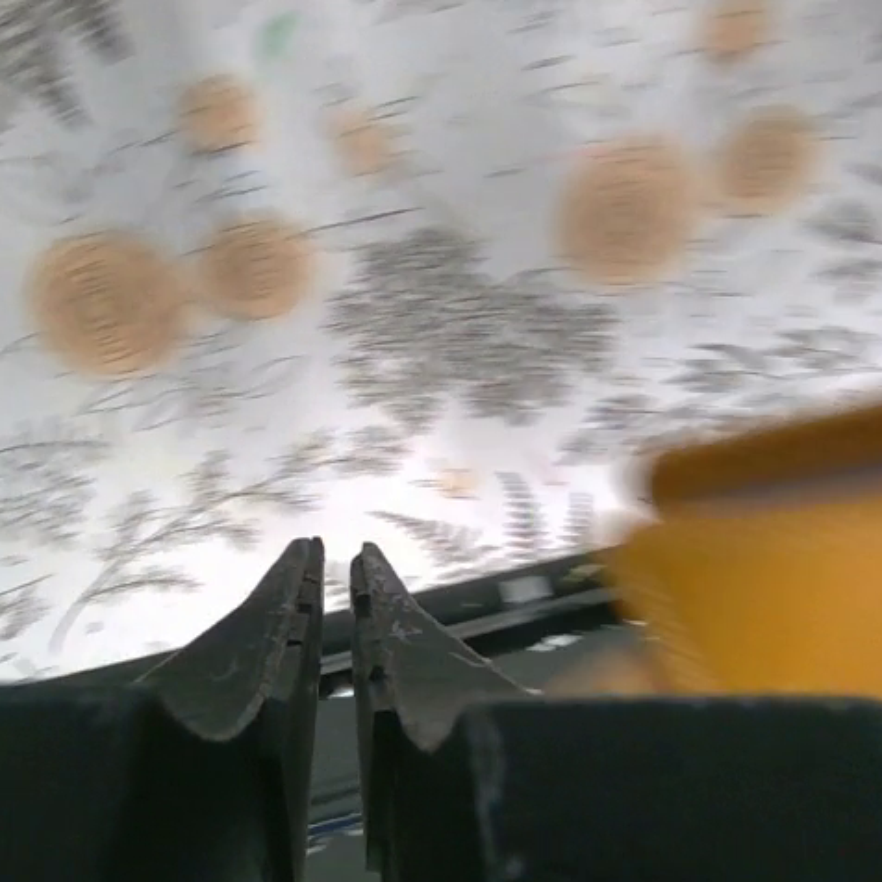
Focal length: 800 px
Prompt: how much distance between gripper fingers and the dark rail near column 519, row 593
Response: The gap between the jaw tips and the dark rail near column 519, row 593 is about 14.9 cm.

